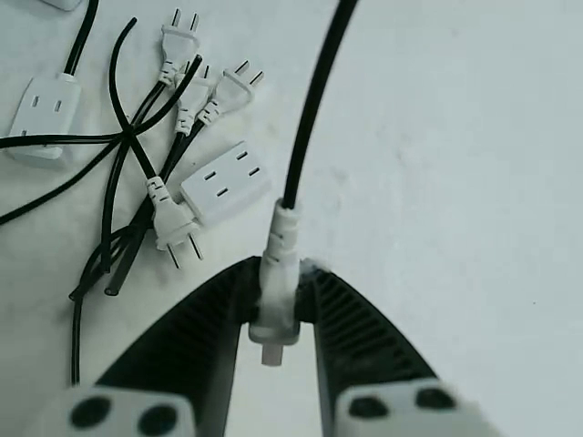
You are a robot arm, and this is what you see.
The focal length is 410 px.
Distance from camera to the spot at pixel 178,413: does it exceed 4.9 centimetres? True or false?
True
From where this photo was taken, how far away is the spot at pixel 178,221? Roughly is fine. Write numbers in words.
Twenty-three centimetres
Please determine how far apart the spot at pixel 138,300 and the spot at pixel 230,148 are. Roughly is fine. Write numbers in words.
Ten centimetres
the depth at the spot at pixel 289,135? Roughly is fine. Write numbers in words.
Twenty-seven centimetres
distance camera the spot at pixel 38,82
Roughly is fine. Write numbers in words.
Twenty-four centimetres
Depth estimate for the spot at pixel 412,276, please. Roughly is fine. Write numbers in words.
Twenty-five centimetres
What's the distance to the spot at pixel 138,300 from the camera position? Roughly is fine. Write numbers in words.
Twenty-two centimetres
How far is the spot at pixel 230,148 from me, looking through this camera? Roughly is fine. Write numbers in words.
Twenty-four centimetres
